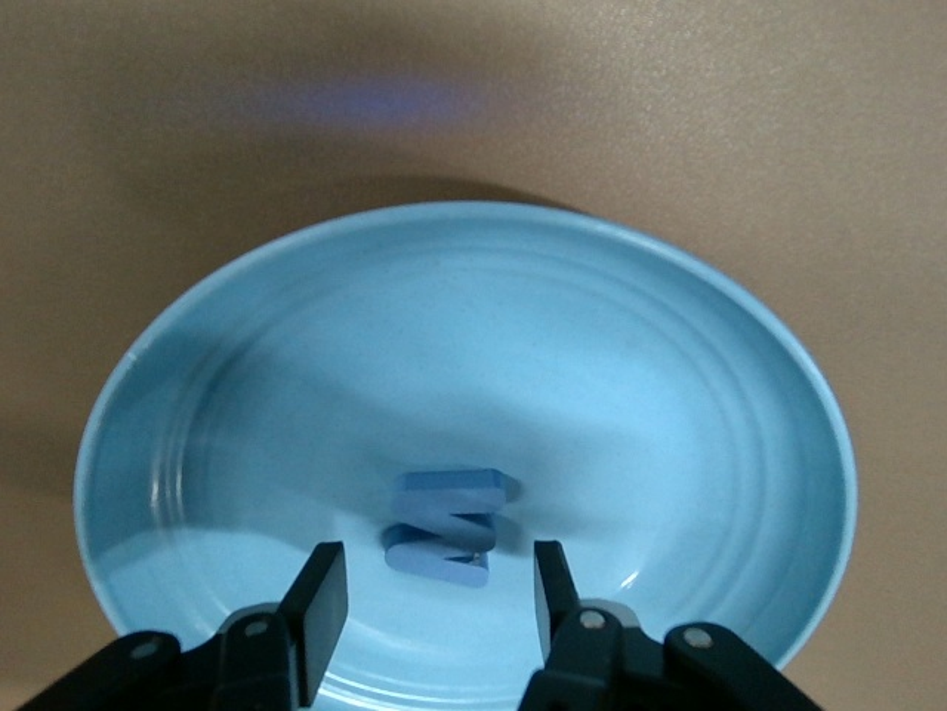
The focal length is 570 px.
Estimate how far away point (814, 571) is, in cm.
15.4
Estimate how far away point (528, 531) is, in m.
0.169
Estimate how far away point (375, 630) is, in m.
0.187
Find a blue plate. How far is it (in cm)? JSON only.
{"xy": [224, 384], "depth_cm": 14.1}
